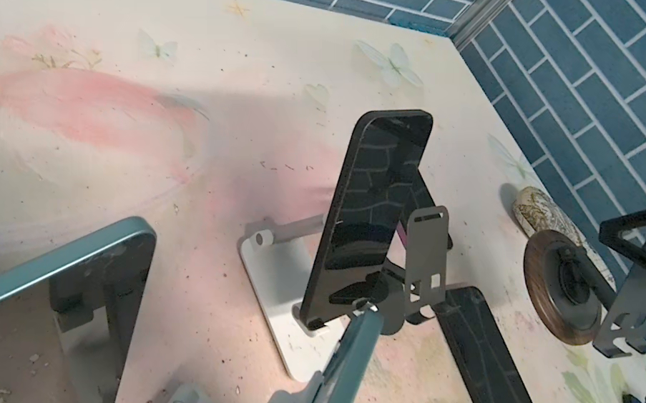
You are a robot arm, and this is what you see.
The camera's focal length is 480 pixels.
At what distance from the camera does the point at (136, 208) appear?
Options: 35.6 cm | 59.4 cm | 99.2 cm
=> 35.6 cm
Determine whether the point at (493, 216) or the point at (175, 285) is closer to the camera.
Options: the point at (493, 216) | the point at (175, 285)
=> the point at (175, 285)
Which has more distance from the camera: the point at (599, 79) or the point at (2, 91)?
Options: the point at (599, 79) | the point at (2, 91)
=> the point at (599, 79)
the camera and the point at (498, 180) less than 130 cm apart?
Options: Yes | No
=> Yes
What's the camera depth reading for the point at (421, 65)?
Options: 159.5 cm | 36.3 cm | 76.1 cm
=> 76.1 cm
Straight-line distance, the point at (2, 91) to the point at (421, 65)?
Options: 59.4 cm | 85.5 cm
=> 59.4 cm
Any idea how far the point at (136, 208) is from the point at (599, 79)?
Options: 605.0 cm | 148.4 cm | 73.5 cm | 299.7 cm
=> 73.5 cm
